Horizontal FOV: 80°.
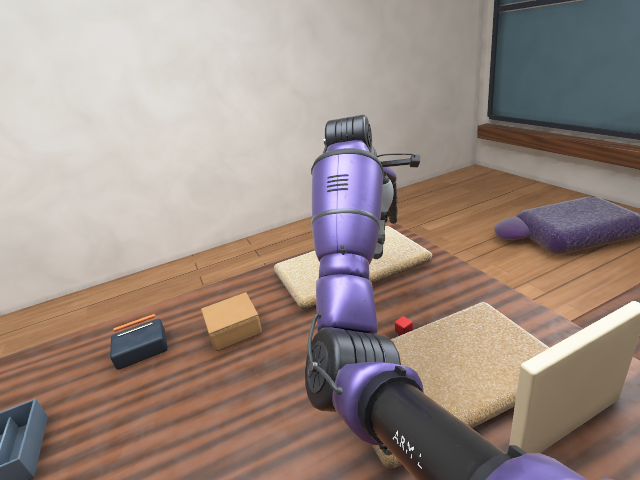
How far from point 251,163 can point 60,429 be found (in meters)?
2.639

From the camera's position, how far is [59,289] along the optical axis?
9.775ft

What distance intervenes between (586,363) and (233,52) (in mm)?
2986

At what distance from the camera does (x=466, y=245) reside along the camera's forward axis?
2.834 metres

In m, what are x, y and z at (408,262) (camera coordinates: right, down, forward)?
(0.272, 0.069, 1.179)

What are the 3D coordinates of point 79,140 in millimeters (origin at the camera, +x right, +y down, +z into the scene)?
(-1678, -694, 2675)

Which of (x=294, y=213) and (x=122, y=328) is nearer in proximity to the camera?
(x=122, y=328)

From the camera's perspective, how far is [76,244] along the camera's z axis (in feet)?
9.555

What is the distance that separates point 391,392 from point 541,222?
2.645 metres

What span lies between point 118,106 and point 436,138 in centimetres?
292.8

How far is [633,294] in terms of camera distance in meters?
1.920

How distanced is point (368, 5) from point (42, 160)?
2750 mm

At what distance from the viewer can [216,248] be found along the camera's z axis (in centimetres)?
336.6

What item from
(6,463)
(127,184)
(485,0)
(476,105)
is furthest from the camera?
(476,105)

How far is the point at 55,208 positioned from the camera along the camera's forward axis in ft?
9.075

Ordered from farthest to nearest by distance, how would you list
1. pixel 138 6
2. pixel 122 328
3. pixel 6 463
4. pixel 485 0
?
1. pixel 485 0
2. pixel 138 6
3. pixel 122 328
4. pixel 6 463

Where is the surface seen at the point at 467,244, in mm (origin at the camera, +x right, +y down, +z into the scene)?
(1094, 33, 2844)

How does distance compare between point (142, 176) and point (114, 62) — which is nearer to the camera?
point (114, 62)

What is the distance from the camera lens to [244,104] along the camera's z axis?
3.052 metres

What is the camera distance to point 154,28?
8.593ft

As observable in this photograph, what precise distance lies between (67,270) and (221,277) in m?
1.197

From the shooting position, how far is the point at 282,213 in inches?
139.82

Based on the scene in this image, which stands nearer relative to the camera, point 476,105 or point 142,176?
point 142,176
